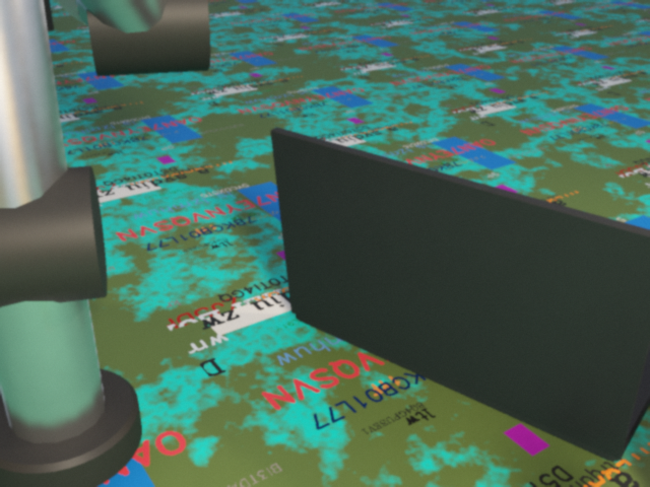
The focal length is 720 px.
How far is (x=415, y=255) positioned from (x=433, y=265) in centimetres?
1.6

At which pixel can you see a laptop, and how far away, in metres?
[471,287], 0.557 metres

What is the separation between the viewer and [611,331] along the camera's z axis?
1.630 ft

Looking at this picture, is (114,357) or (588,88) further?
(588,88)

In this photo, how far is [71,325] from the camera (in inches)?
19.31

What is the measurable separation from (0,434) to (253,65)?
4.015ft

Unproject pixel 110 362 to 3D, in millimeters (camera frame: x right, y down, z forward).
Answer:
(-198, 110, 659)

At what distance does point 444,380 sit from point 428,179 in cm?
19.9

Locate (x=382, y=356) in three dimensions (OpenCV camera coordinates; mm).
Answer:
(53, 105, 667)

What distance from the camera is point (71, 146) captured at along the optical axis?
3.769 feet

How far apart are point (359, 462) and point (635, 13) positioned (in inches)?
84.62

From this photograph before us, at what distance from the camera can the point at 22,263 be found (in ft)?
1.443

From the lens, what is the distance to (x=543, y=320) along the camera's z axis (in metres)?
0.529

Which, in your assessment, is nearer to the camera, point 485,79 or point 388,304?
point 388,304

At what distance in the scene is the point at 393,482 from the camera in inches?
21.14

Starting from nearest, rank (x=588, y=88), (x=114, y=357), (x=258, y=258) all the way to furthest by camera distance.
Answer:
(x=114, y=357), (x=258, y=258), (x=588, y=88)

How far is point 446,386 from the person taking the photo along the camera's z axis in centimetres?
63.2

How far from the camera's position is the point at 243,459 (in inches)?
21.87
